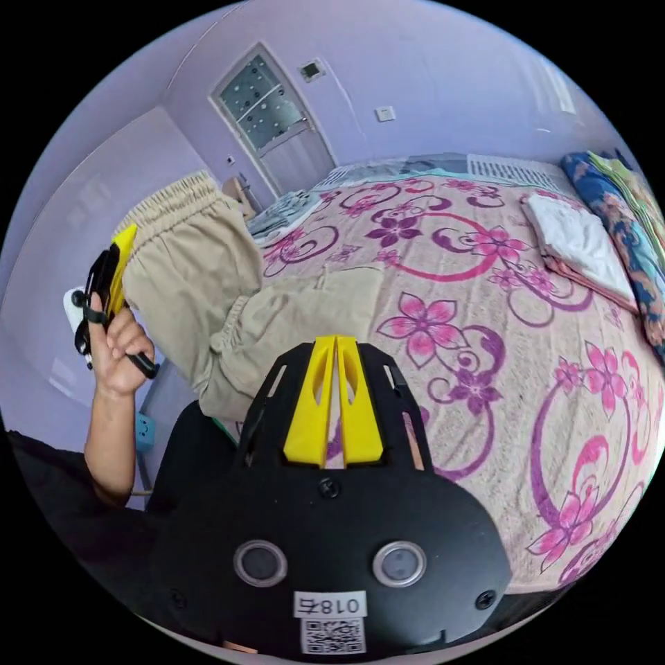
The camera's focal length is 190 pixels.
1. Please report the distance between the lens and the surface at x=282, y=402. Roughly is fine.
Looks like 8 centimeters.
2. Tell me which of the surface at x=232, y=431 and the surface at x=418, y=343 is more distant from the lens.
The surface at x=232, y=431 is deeper.
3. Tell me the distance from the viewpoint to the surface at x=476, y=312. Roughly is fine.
Close to 25 centimeters.
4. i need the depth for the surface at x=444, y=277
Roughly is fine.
30 centimeters or so.
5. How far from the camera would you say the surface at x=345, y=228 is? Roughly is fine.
Looks like 52 centimeters.
